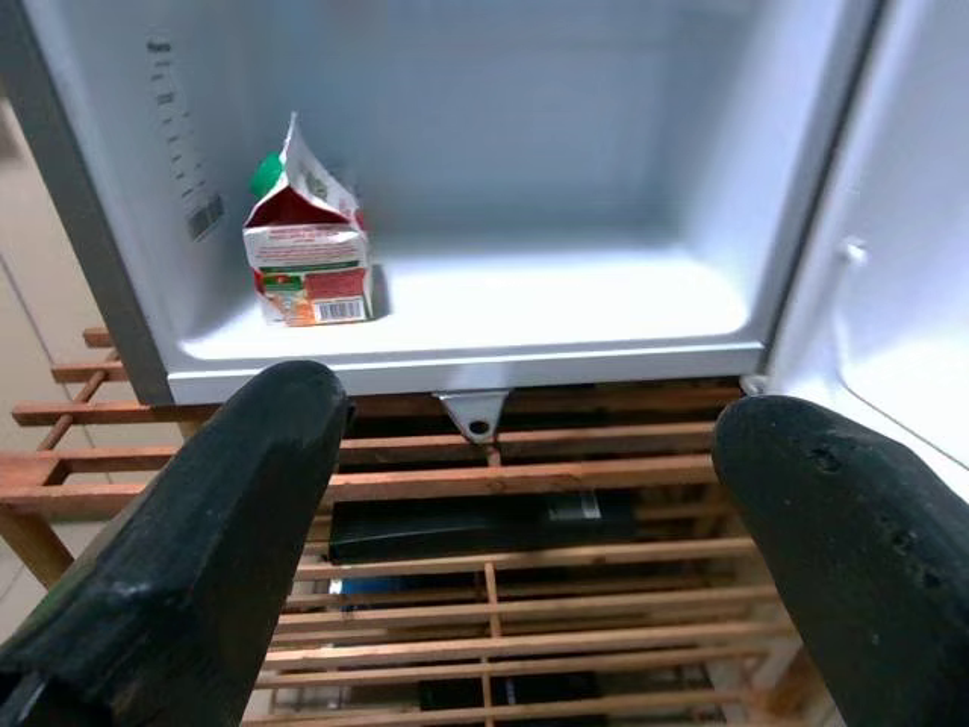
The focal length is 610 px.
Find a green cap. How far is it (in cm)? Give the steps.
Pixel: (270, 167)
Edge pixels: (254, 193), (278, 158)
Apparent size = √((278 − 254)² + (193 − 158)²) = 42 px
True size ≈ 2.6 cm
Distance from the camera = focal length × true size ÷ apparent size = 610 × 2.6 ÷ 42 = 37.8 cm
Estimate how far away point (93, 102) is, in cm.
28.9
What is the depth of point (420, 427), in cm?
40.6
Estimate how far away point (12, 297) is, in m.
0.79
